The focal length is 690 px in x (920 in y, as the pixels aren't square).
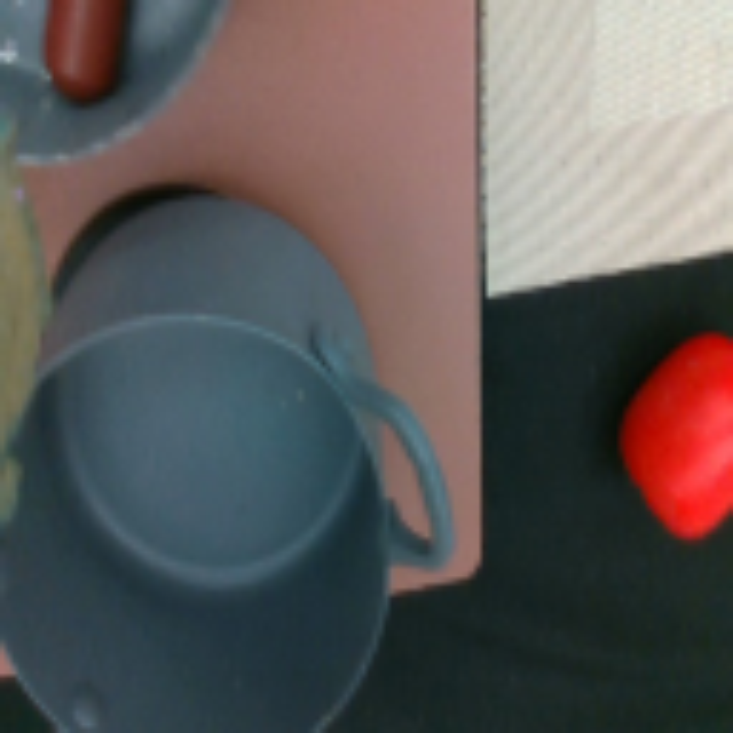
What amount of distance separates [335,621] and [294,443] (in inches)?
1.93

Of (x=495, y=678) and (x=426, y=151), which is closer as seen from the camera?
(x=426, y=151)

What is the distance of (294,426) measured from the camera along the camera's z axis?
0.826ft

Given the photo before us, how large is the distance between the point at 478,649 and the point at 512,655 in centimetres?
1.8

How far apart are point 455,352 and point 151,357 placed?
0.110 metres

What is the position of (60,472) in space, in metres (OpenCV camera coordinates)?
(-0.105, 0.026, 0.242)

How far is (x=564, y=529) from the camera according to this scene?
1.134 ft

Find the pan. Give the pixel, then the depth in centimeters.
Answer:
(168, 37), 22.2 centimeters

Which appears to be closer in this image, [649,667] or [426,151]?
[426,151]

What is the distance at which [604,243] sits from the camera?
0.294m

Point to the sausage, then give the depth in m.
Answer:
(88,42), 0.215 m

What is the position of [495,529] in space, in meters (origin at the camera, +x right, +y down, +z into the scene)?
(0.065, 0.058, 0.347)

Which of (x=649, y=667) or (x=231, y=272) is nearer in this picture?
(x=231, y=272)

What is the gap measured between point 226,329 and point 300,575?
7.5cm

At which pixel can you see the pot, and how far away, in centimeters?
[203,489], 26.0 centimeters

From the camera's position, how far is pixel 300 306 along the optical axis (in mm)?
210

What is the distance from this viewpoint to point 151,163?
0.237m

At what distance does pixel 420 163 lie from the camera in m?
0.242

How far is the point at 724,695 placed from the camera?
0.377m

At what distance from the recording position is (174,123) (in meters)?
0.233
